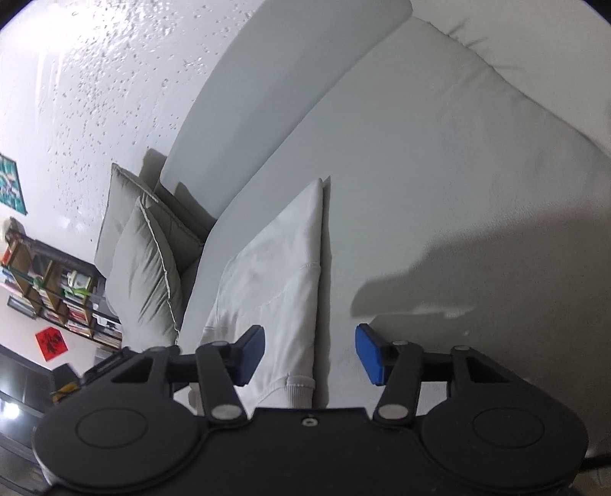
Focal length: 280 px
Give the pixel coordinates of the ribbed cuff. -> [300, 391]
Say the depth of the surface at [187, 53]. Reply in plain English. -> The depth is 564 millimetres.
